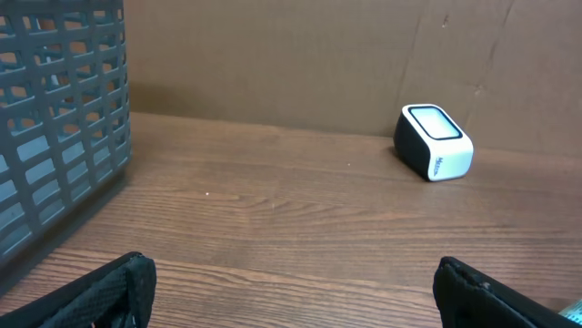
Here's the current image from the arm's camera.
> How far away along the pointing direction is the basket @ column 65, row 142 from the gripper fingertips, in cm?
18.0cm
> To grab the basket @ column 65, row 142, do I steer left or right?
Left
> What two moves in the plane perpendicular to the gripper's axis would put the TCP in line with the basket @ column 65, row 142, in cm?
20.8cm to the left, then 2.8cm down
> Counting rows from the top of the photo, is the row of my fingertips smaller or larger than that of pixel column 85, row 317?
Smaller
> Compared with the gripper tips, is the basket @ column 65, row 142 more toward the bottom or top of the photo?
Top
